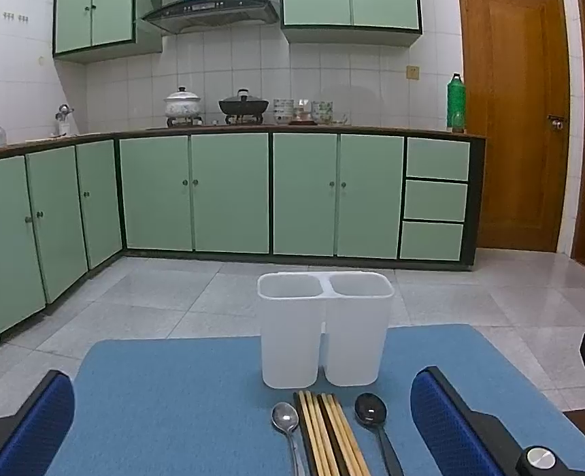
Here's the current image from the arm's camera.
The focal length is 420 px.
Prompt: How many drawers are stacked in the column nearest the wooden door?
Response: Three drawers

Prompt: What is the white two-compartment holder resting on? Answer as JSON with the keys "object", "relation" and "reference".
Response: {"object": "white two-compartment holder", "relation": "on", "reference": "blue surface"}

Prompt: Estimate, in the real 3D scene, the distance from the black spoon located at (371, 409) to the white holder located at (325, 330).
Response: 0.4 feet

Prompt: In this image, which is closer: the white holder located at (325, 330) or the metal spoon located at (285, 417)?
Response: the metal spoon

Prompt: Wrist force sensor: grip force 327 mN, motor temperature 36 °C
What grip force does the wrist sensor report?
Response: 327 mN

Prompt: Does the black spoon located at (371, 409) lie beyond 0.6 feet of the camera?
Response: yes

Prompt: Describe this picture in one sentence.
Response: A kitchen with pale green cabinets and a wooden door is seen behind a blue surface holding a white container, spoons and chopsticks.

